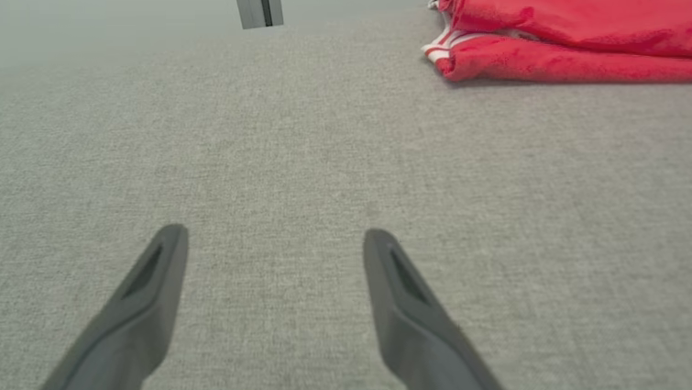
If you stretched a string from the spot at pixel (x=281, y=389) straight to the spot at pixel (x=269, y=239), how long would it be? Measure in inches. roughly 2.5 in
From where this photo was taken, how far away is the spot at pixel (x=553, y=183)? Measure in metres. roughly 0.201 m
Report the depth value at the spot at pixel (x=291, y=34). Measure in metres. roughly 0.365 m
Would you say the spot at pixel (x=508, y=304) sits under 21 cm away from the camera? yes
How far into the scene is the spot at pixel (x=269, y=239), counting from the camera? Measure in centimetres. roughly 18.3 cm
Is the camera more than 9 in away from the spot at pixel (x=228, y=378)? no
